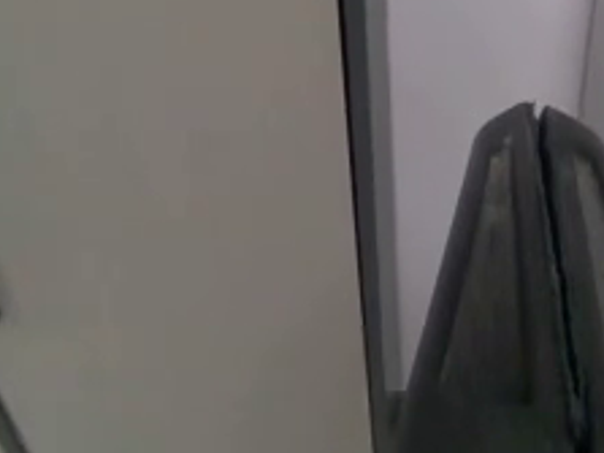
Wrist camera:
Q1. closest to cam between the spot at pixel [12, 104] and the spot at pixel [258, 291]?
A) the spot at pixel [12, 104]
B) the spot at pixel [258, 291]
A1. A)

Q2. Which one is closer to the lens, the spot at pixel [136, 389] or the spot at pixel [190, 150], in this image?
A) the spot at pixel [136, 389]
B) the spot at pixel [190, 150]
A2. B)

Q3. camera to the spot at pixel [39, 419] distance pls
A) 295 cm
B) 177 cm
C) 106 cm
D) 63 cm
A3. D)

